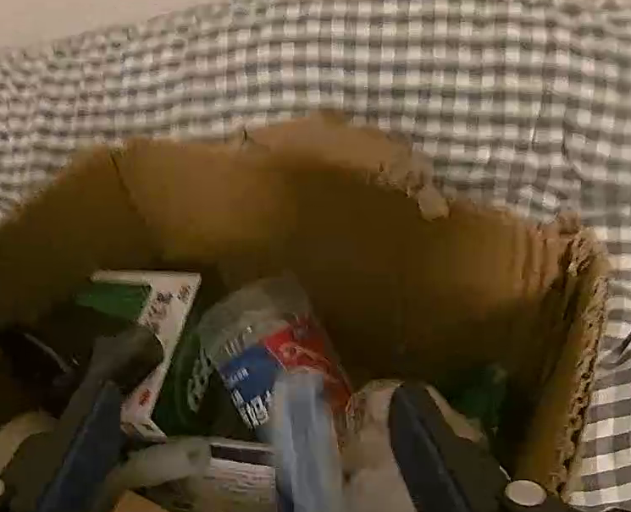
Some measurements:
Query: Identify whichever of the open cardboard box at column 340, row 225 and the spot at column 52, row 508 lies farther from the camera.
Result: The open cardboard box at column 340, row 225 is the more distant one.
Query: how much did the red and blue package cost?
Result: Can't tell its price from the photo.
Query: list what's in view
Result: A torn cardboard box, a checkered cloth, a green and white carton, a red and blue clear-topped package, some other blurry items in the box, and dark gripper parts at the bottom.
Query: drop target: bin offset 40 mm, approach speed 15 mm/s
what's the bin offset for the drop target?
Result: 40 mm
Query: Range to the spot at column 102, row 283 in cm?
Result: That's 26.9 centimeters.
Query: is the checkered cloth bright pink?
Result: No, it's gray and white.
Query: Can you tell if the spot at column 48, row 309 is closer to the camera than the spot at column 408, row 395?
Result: No.
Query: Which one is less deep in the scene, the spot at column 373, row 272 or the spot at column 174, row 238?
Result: Going with the spot at column 373, row 272.
